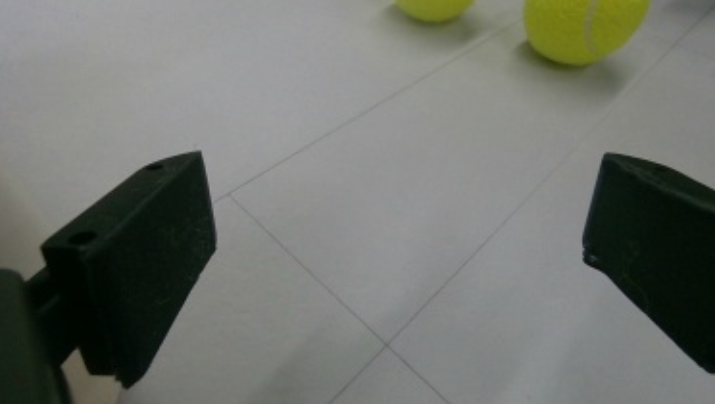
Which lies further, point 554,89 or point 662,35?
point 662,35

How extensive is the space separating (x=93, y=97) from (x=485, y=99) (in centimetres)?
20.3

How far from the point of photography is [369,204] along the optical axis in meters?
0.175

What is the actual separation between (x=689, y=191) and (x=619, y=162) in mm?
14

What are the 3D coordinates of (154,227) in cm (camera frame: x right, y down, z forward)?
(-3.6, 0.5, 7.5)

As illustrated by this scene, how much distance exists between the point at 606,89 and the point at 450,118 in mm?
107

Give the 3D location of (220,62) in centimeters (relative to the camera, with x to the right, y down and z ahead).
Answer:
(-7.7, -7.8, 23.9)

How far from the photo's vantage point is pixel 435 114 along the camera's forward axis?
219 millimetres

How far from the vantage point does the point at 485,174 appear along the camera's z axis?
0.628ft

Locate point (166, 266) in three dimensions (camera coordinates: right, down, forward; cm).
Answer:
(-3.5, 1.2, 7.8)

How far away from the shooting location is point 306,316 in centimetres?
14.0

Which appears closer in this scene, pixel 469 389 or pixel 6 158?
pixel 469 389

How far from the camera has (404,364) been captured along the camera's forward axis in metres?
0.130

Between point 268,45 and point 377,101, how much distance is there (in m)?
0.082

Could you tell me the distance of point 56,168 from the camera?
0.582ft

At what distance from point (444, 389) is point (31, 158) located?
18.9cm

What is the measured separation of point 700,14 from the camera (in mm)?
323

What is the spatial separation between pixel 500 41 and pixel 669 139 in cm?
11.9

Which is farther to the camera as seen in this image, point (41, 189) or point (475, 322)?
point (41, 189)

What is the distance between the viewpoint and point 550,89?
0.793 feet

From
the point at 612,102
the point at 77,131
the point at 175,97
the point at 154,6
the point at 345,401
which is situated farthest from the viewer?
the point at 154,6

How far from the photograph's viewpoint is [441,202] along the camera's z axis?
178 mm

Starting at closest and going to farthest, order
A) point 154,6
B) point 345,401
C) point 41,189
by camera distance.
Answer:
point 345,401, point 41,189, point 154,6
